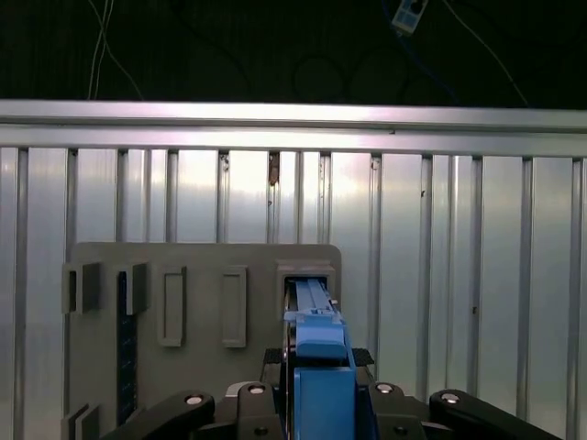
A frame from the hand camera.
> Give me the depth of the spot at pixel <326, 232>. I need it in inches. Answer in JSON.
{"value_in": 11.3}
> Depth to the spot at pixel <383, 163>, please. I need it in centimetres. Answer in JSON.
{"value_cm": 28.6}
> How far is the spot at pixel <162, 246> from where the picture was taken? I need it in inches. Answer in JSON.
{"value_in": 10.9}
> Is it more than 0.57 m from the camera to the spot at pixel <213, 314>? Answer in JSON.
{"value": false}
